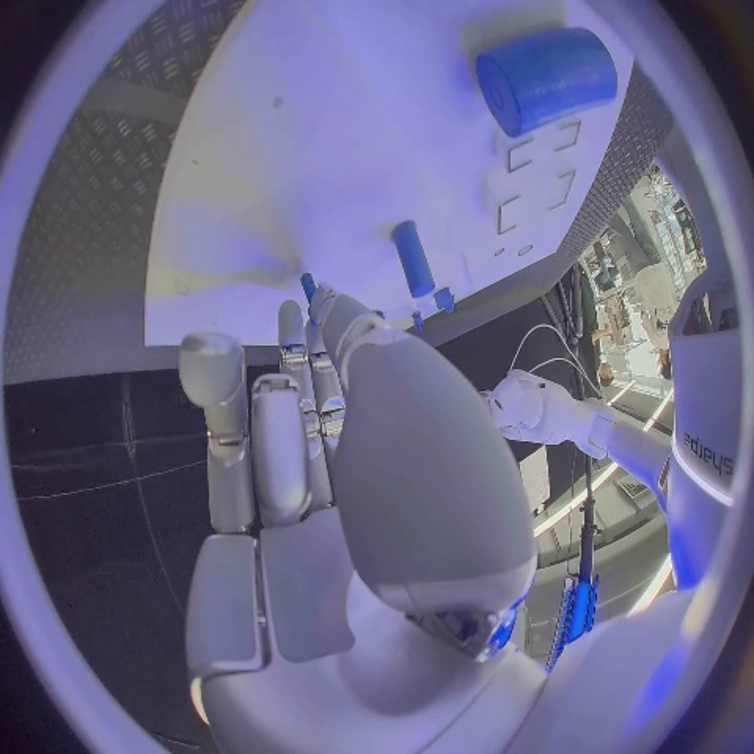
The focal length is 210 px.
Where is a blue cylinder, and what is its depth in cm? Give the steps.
Location: (415, 263)
Edge pixels: (401, 223), (424, 294)
Apparent size = sqrt((424 - 401)^2 + (294 - 223)^2) = 75 px
Real size ≈ 4.2 cm
Depth = focal length * real size / apparent size = 210 * 4.2 / 75 = 11.8 cm
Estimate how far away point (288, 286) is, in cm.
15.8
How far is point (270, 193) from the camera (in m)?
0.081
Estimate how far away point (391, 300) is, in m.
0.262
